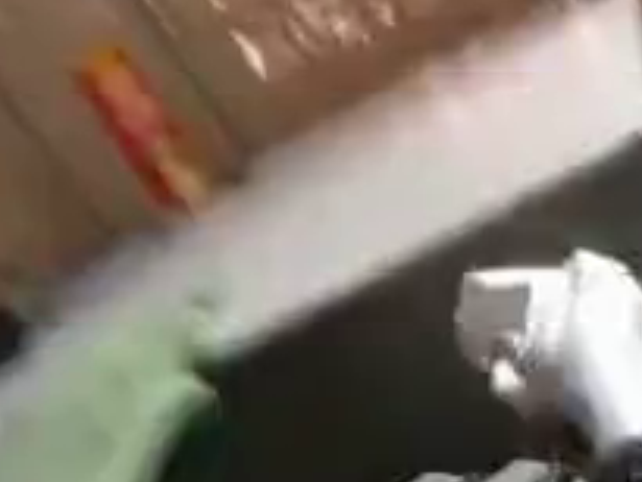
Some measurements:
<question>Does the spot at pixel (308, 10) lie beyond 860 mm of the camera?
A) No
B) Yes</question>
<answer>B)</answer>
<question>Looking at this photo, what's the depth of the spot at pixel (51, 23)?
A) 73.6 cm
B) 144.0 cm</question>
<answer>B)</answer>
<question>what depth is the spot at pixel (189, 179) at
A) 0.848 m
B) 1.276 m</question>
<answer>B)</answer>
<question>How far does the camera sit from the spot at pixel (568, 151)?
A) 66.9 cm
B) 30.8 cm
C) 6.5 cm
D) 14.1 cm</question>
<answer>A)</answer>
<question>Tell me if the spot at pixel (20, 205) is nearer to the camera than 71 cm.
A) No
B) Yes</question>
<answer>A)</answer>
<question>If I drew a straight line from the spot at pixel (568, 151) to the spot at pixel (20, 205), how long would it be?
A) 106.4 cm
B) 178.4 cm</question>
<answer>A)</answer>
